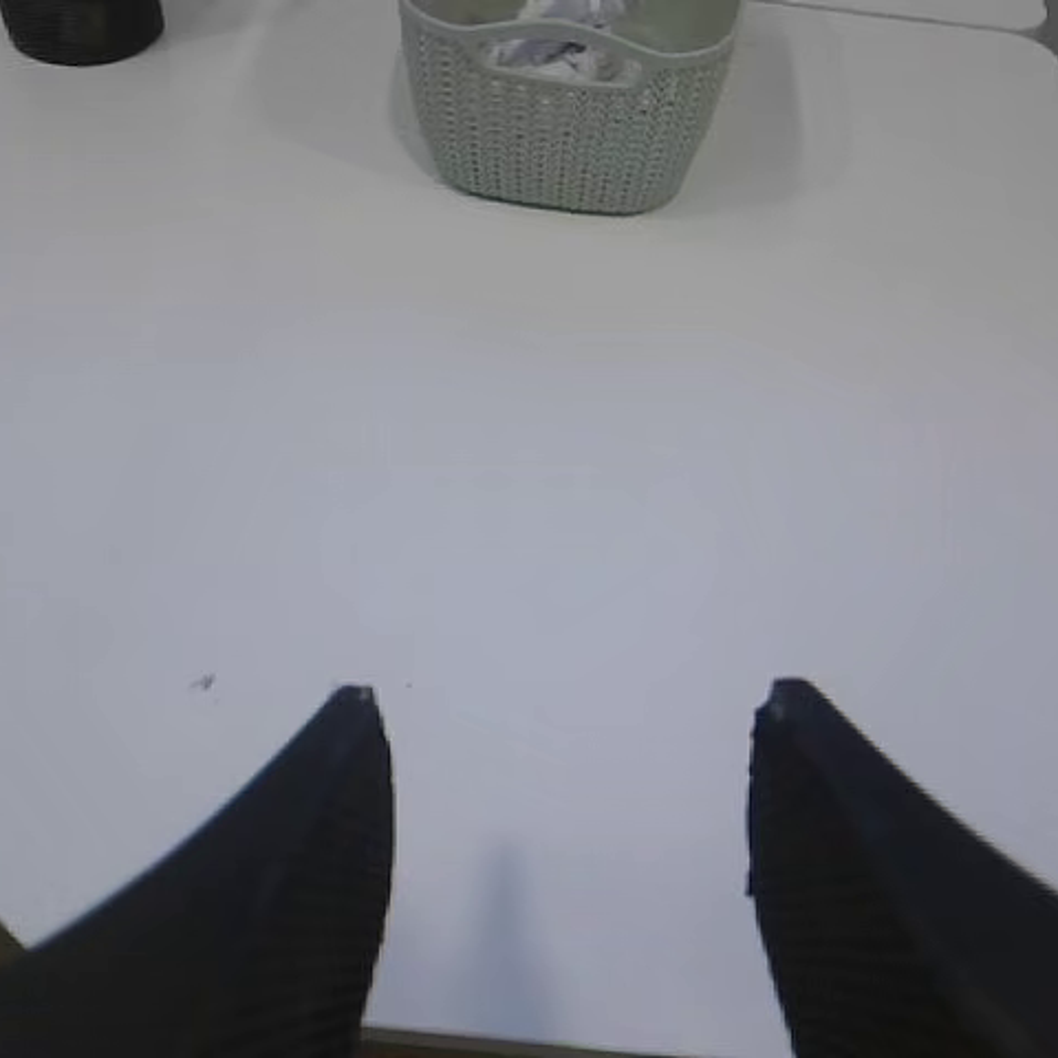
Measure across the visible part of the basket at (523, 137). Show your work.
Actual size ≈ 13.6 cm
Edge pixels: (415, 106), (715, 106)
Size in pixels = 715 - 415 = 300 px
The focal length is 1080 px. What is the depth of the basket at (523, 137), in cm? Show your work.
Distance = focal length * actual size / size in pixels = 1080 * 13.6 / 300 = 49.0 cm
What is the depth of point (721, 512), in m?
0.419
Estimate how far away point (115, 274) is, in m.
0.471
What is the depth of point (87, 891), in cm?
31.3
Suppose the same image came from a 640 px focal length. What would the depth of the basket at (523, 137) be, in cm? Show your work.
Distance = focal length * actual size / size in pixels = 640 * 13.6 / 300 = 29.0 cm
